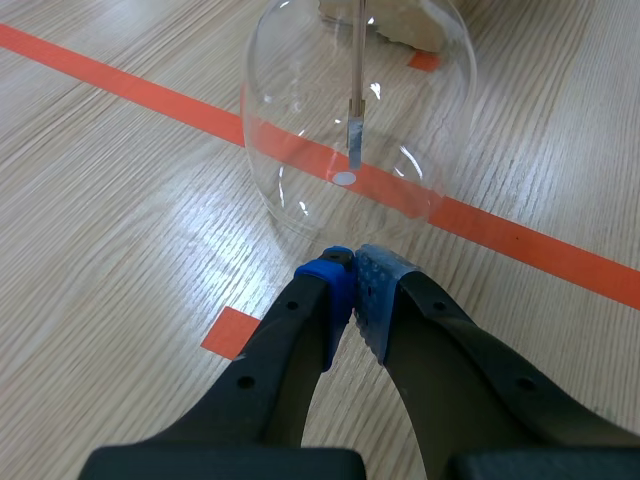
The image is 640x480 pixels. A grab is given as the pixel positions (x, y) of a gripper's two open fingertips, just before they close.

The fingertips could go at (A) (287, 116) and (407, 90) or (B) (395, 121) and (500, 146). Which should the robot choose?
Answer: A

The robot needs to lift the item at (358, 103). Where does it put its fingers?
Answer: [[321, 98], [392, 110]]

